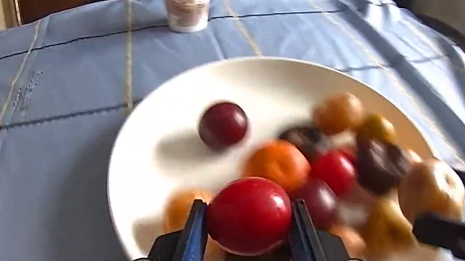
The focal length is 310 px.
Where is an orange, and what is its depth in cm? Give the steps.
Position in the image: (278, 161)
Opposite edges: (252, 154), (308, 175)
Apparent size = √((308 - 252)² + (175 - 154)²) = 60 px
Physical size ≈ 3.9 cm
Distance from the camera = focal length × physical size / apparent size = 310 × 3.9 / 60 = 20.1 cm
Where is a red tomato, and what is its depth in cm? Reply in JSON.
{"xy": [332, 167], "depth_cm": 19.4}
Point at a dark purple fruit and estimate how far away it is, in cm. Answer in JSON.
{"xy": [382, 163], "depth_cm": 19.5}
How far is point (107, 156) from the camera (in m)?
0.246
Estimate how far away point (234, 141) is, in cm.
23.9
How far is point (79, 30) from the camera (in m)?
0.393
